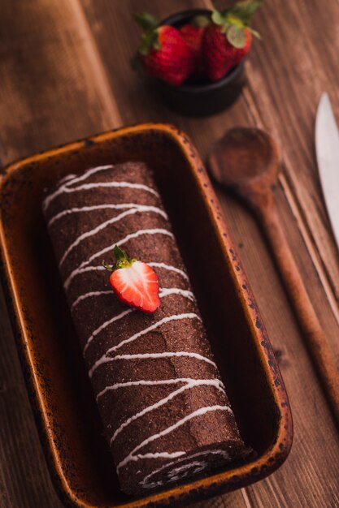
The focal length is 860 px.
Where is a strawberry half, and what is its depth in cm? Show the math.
Position in the image: (134, 281)
Opposite edges: (113, 249), (155, 309)
Size in pixels = sqrt((155 - 113)^2 + (309 - 249)^2) = 73 px
Physical size: about 4.5 cm
Depth = focal length * physical size / size in pixels = 860 * 4.5 / 73 = 53.0 cm
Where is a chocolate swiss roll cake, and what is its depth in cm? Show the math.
Position in the image: (137, 342)
Opposite edges: (89, 170), (186, 476)
Size in pixels = sqrt((186 - 89)^2 + (476 - 170)^2) = 321 px
Physical size: about 20.2 cm
Depth = focal length * physical size / size in pixels = 860 * 20.2 / 321 = 54.1 cm
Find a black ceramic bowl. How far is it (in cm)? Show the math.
Position in the image: (204, 89)
Opposite edges: (180, 12), (210, 114)
Size in pixels = sqrt((210 - 180)^2 + (114 - 12)^2) = 106 px
Physical size: about 7.8 cm
Depth = focal length * physical size / size in pixels = 860 * 7.8 / 106 = 63.3 cm
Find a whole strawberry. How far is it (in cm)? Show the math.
Position in the image: (164, 51)
Opposite edges: (140, 15), (183, 81)
Size in pixels = sqrt((183 - 140)^2 + (81 - 15)^2) = 79 px
Physical size: about 5.5 cm
Depth = focal length * physical size / size in pixels = 860 * 5.5 / 79 = 59.9 cm
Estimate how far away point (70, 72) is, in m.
0.67
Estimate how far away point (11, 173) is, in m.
0.57
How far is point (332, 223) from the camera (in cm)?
61.4
